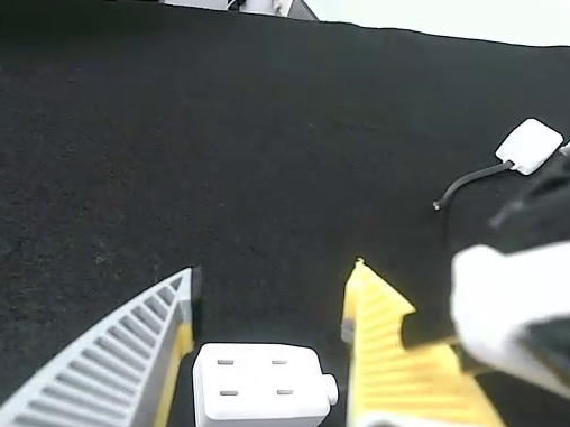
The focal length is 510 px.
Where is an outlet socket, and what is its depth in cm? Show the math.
Location: (264, 389)
Opposite edges: (193, 390), (337, 390)
Span in the image = 337 - 193 = 144 px
Physical span: about 5.6 cm
Distance = focal length * physical span / span in the image = 510 * 5.6 / 144 = 19.8 cm
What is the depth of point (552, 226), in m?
0.075
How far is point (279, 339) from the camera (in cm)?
22.9
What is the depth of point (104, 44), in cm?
36.1
